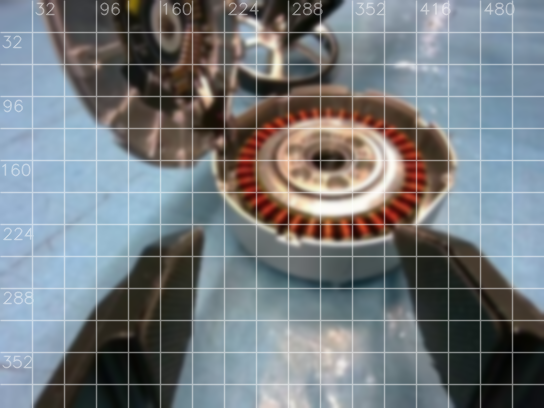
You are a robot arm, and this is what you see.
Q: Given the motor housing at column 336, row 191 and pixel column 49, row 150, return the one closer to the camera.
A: motor housing at column 336, row 191
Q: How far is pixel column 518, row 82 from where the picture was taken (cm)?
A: 21.7
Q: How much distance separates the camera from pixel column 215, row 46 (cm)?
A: 13.4
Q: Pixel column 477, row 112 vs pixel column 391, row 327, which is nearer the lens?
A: pixel column 391, row 327
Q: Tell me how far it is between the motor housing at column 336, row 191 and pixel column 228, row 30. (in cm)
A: 8.1
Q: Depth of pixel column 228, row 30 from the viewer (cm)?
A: 13.9
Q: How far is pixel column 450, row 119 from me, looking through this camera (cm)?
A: 19.5
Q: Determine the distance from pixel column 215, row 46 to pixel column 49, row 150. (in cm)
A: 12.7
